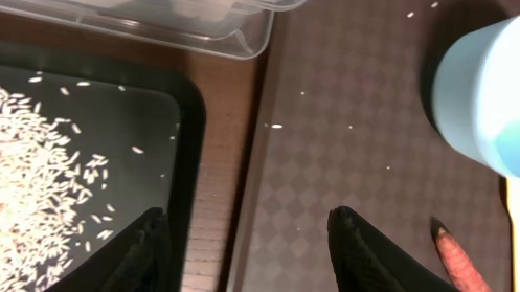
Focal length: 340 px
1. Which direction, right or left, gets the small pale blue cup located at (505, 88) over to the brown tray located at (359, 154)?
left
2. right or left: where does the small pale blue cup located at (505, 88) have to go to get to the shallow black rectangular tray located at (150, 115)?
left
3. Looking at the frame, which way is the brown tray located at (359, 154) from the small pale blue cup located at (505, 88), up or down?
down
